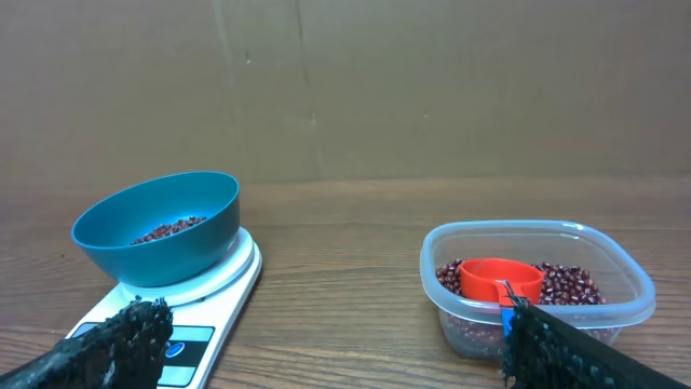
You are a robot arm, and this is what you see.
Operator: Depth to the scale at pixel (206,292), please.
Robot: 34.4 centimeters
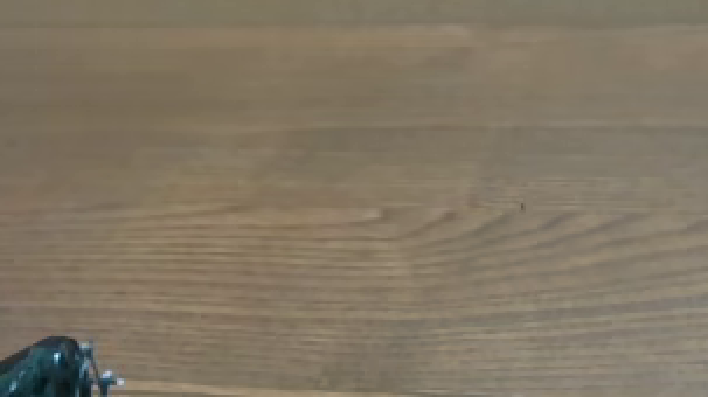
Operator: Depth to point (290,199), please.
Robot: 42.8 centimeters
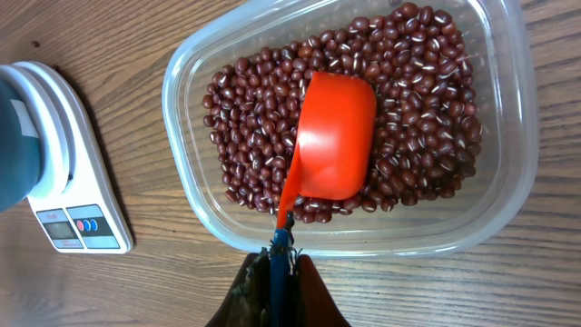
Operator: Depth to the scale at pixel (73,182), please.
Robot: 30.8 centimeters
